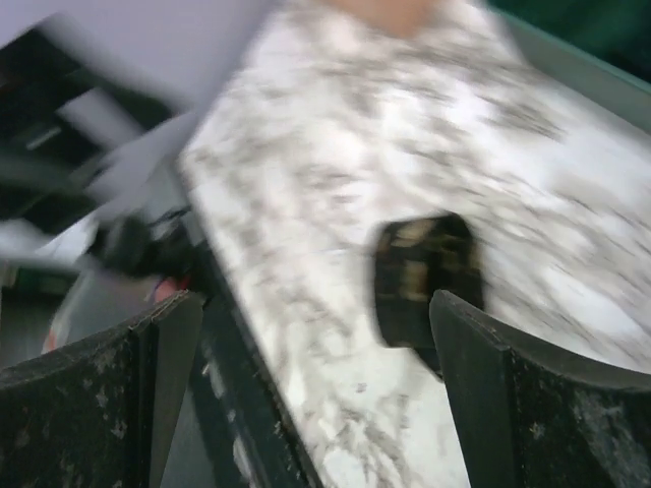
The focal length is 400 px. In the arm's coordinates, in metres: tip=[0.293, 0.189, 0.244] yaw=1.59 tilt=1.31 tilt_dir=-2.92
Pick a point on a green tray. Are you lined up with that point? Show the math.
Green tray: at (620, 92)
Going straight down, the gripper lands at: (504, 352)
Offset right in the picture ≈ 0.121 m
Offset up in the picture ≈ 0.151 m
Picture right, in the arm's axes = (cos(yaw), sin(yaw)) = (cos(1.59), sin(1.59)) = (-0.019, 1.000)
Picture up, in the arm's axes = (-sin(yaw), cos(yaw)) = (-1.000, -0.019)
Move = offset right × picture right + offset up × picture up = 0.121 × (-0.019, 1.000) + 0.151 × (-1.000, -0.019) = (-0.153, 0.118) m
Goal = tip + move = (0.293, 0.189) + (-0.153, 0.118) = (0.140, 0.307) m
Distance to move = √((-0.153)² + 0.118²) = 0.193 m
Lined up (within 0.02 m)? 0.193 ≥ 0.02, so no
